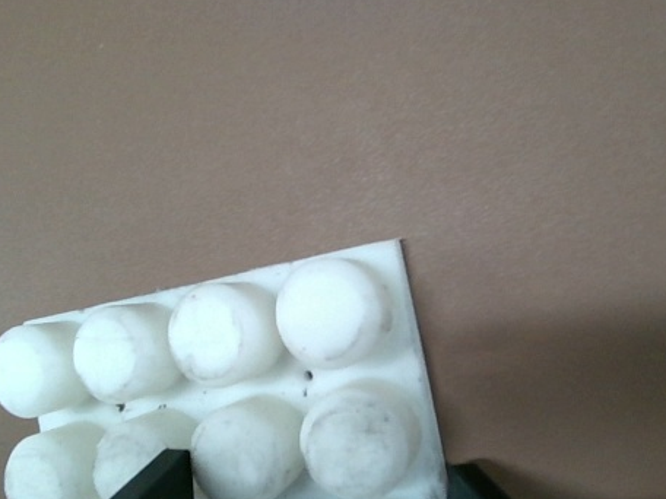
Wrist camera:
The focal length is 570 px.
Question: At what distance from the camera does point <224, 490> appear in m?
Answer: approximately 0.149 meters

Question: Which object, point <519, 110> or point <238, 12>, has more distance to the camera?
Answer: point <238, 12>

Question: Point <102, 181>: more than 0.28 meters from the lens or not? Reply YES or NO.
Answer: NO

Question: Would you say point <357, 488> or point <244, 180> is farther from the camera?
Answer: point <244, 180>

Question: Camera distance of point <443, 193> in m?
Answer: approximately 0.147 meters

